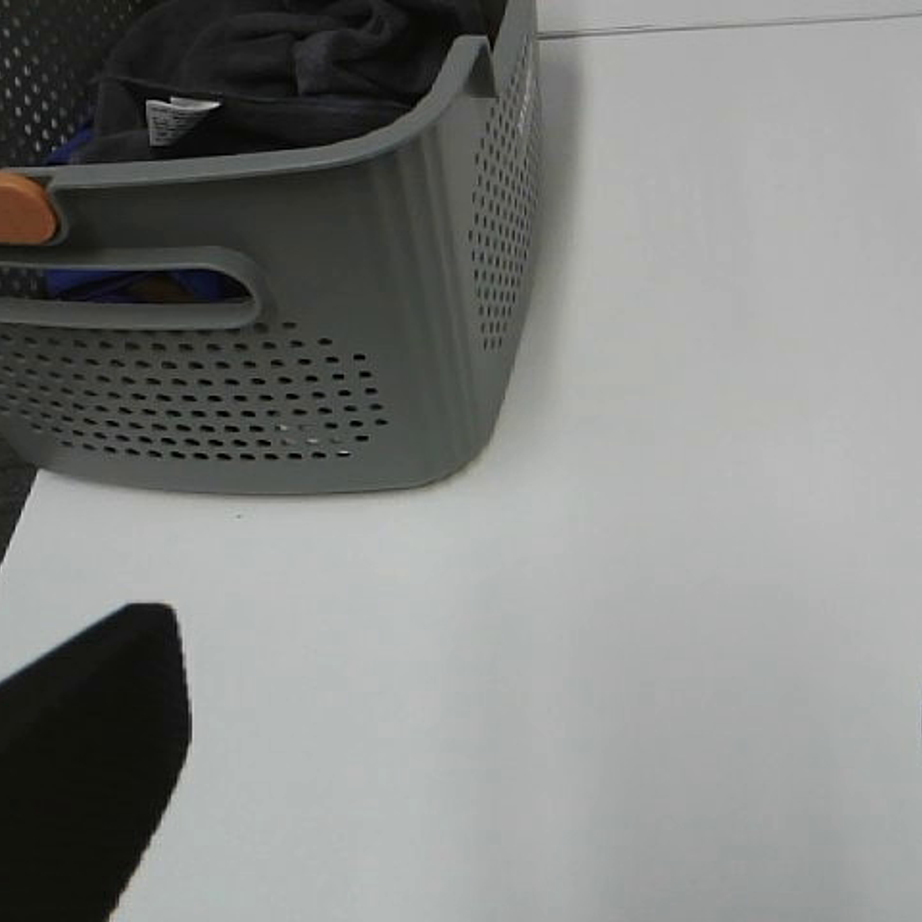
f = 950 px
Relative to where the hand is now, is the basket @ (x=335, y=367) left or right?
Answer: left
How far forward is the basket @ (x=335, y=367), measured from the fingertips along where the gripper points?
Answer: 24.8 cm
